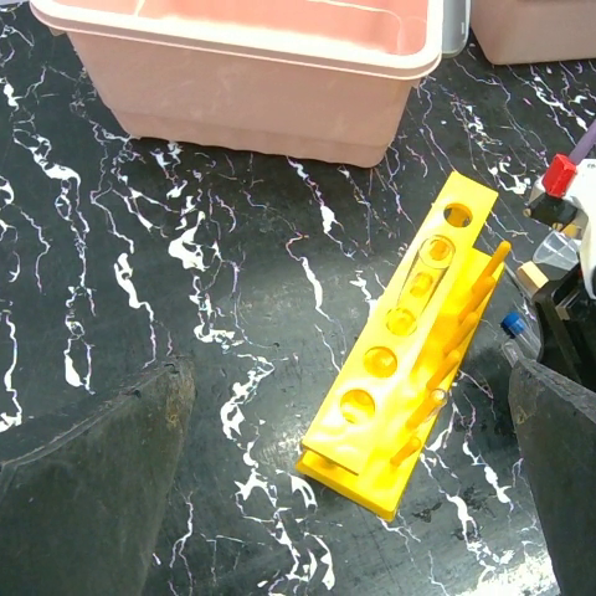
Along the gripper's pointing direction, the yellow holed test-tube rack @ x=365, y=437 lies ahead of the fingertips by six centimetres.
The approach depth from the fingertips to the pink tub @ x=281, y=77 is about thirty centimetres.
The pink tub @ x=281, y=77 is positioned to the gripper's left.
